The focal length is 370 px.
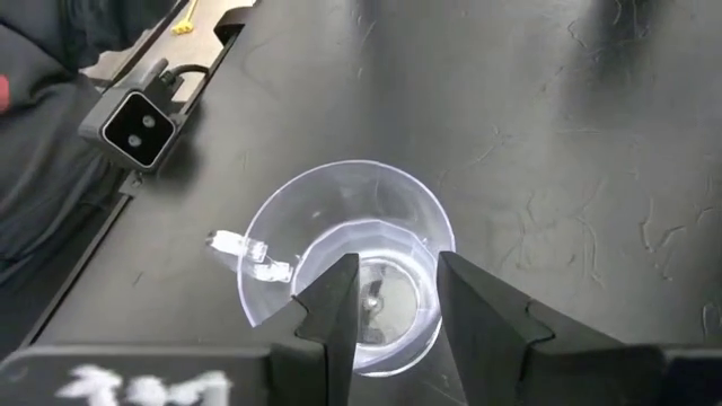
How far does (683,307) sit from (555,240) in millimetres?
59

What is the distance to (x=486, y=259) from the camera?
19.6 cm

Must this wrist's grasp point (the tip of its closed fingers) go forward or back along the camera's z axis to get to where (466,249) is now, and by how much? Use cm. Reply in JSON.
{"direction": "forward", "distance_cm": 9.2}

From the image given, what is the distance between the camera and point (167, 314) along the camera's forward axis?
22.0cm

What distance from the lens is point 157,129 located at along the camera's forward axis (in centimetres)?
26.7

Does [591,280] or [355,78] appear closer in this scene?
[591,280]

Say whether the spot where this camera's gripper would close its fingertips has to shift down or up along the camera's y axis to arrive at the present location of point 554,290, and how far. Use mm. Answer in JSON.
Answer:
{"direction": "down", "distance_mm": 24}

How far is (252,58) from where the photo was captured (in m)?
0.30

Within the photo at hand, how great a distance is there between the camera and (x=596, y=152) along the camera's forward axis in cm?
20.6

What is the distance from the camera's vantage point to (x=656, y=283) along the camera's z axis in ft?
0.57

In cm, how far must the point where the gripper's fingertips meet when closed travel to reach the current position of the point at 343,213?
5.5

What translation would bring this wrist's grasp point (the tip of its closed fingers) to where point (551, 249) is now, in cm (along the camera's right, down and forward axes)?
(8.7, 0.5, 8.2)

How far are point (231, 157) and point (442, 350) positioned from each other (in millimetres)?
190

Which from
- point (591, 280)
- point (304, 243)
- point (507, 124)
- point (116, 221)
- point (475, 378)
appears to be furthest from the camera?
point (116, 221)

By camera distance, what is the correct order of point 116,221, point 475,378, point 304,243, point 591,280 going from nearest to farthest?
point 475,378 → point 304,243 → point 591,280 → point 116,221

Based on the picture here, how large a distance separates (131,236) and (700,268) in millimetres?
329

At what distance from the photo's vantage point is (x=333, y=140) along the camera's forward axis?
0.25 m

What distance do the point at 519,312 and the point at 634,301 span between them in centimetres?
14.8

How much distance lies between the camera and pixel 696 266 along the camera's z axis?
17.3 cm

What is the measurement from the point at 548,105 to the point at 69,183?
629 mm

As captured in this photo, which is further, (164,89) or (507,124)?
(164,89)

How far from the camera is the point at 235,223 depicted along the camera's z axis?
0.24 metres

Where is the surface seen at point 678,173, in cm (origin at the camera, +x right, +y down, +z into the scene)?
(16.5, -1.7, 19.2)

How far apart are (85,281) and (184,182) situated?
0.297ft

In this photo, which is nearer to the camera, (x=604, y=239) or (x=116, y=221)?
(x=604, y=239)

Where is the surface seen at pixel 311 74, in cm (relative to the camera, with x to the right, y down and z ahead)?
(-4.0, -10.0, 28.2)

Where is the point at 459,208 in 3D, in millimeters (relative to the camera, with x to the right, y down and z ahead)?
(55, 2, 212)
